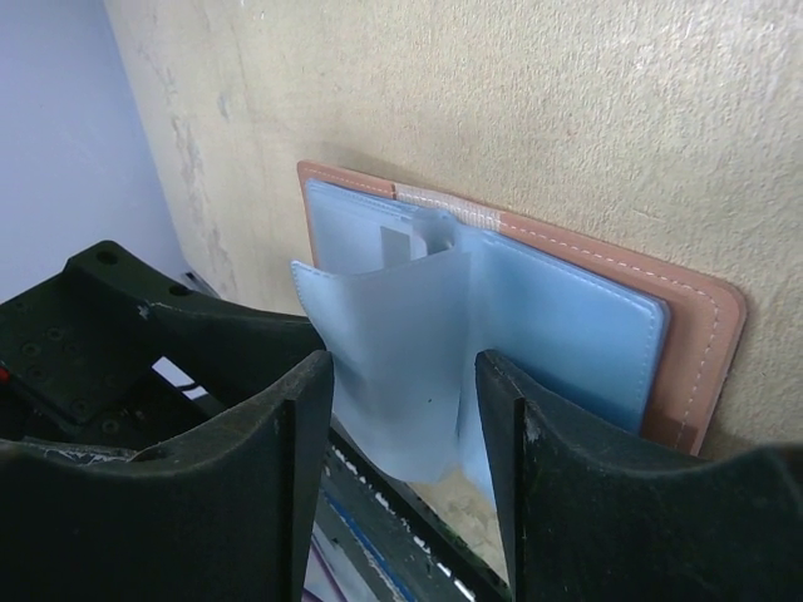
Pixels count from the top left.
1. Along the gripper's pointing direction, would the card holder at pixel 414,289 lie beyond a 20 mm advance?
no
